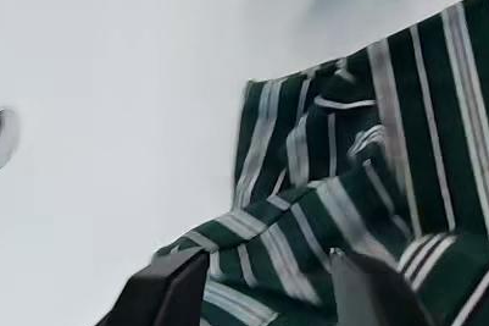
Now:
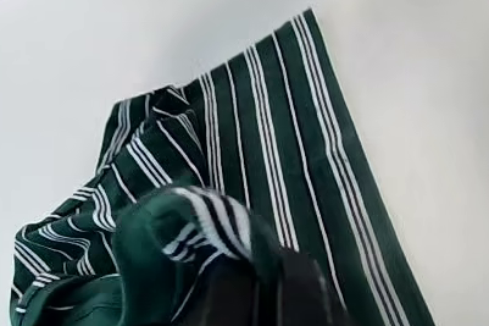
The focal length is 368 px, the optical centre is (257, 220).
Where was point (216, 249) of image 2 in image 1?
moved
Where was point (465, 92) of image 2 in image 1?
out of view
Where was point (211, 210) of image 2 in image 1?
moved
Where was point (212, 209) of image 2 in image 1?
moved
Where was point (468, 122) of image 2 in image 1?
out of view
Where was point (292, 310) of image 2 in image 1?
on the gripper
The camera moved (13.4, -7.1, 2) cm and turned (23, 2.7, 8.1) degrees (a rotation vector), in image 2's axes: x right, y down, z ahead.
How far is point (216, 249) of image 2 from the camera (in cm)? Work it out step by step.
In image 1: it moved, so can't triangulate
Depth by eye ≈ 7.7 cm
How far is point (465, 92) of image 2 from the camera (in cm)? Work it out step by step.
In image 1: out of view, so can't triangulate
Depth by eye ≈ 18.1 cm
